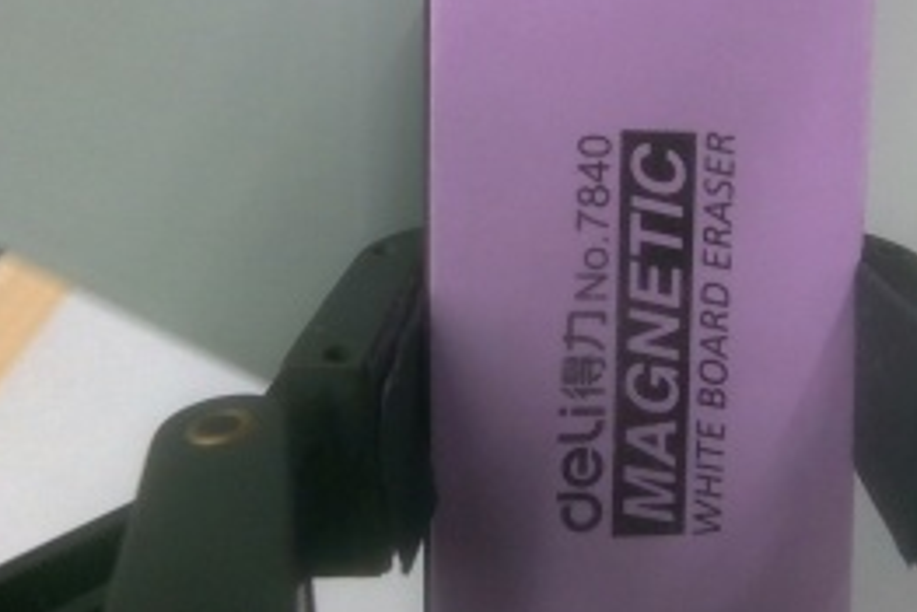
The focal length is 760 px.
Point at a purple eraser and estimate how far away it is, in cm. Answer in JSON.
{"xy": [645, 194], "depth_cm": 8.4}
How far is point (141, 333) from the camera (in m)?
0.288
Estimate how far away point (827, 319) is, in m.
0.086
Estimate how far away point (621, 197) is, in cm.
8.4
